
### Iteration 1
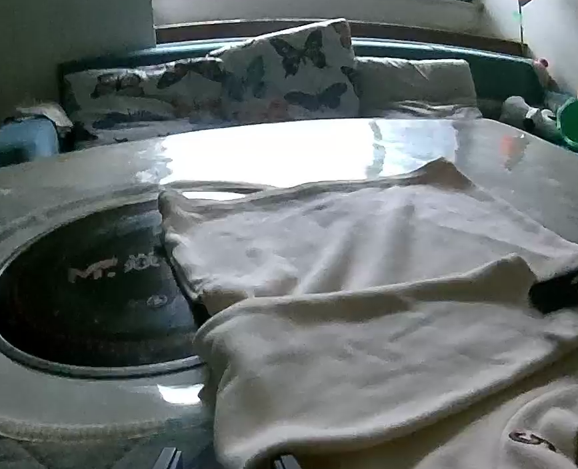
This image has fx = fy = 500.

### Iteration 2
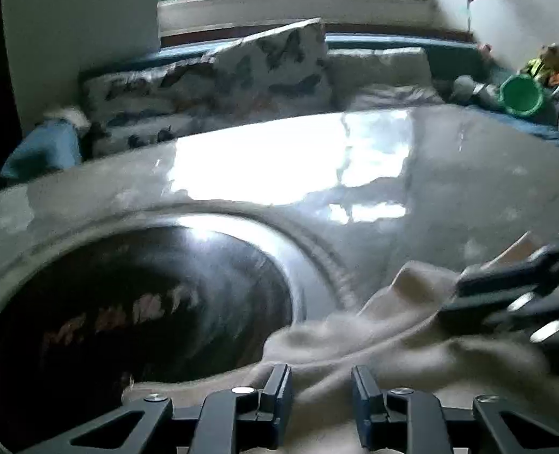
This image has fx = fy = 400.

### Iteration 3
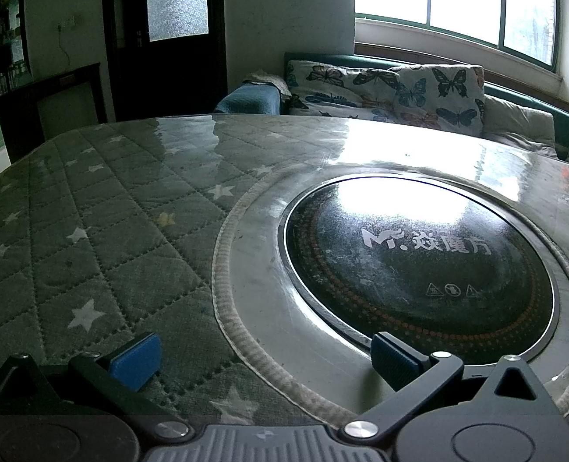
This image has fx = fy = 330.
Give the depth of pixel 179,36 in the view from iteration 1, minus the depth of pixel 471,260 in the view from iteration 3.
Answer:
1981 mm
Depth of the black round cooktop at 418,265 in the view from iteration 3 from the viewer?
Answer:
about 217 mm
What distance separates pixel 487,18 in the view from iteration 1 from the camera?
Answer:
about 2891 mm
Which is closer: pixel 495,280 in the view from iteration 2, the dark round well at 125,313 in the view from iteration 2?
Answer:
pixel 495,280 in the view from iteration 2
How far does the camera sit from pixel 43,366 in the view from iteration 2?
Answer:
about 215 mm
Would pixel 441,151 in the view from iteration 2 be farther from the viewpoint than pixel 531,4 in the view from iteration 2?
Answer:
no
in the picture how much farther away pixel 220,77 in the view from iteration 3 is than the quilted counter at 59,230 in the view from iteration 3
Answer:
about 1714 mm
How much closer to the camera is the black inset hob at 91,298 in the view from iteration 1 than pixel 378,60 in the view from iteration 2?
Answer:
1670 mm
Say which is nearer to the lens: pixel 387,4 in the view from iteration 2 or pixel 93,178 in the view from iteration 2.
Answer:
pixel 93,178 in the view from iteration 2
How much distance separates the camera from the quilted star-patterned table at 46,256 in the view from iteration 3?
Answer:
about 211 mm
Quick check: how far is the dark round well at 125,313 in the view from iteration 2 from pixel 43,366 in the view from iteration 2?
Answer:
about 68 mm
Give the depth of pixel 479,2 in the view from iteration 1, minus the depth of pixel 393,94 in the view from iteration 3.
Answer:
1296 mm
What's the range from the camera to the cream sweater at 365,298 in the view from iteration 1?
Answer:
about 257 mm
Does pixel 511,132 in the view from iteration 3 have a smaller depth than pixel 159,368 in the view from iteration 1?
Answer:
no
